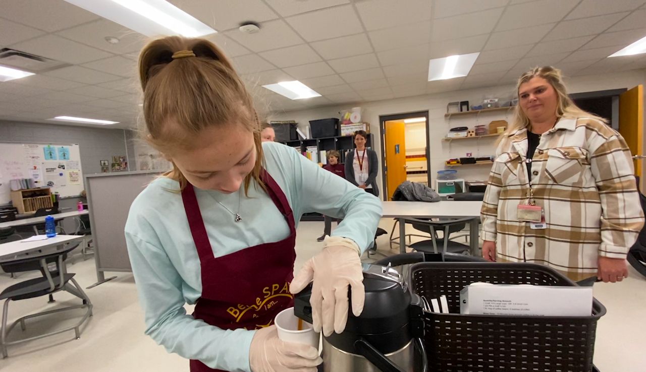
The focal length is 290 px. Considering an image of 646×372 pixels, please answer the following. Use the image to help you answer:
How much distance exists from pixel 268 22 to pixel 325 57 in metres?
1.06

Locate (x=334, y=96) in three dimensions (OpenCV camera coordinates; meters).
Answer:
(0.23, -1.75, 5.66)

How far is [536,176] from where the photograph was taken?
1.34 metres

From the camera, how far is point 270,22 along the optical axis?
107 inches

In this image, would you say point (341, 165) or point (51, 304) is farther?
point (341, 165)

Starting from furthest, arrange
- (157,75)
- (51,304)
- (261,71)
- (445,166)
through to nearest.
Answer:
(445,166), (261,71), (51,304), (157,75)

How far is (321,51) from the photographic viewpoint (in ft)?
11.3

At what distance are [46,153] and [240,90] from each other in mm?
8386

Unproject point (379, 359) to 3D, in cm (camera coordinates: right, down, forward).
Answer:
(8, 25, 41)

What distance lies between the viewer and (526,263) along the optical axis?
61 centimetres

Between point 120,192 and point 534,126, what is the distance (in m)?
3.77

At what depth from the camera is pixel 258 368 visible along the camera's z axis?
57 centimetres

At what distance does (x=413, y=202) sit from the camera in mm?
3418

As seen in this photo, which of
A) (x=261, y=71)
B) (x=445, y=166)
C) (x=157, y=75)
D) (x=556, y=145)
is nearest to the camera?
(x=157, y=75)

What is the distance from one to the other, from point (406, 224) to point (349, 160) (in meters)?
1.68

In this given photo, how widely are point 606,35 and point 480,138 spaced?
2438mm

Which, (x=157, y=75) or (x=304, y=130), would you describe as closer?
(x=157, y=75)

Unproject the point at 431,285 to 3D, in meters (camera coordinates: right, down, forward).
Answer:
(0.25, 0.23, 0.66)

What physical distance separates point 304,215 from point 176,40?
5.59 m

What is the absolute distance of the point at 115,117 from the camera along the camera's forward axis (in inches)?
247

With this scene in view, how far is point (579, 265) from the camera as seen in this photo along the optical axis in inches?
49.6

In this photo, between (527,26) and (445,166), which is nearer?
(527,26)

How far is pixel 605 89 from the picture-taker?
5.08 m
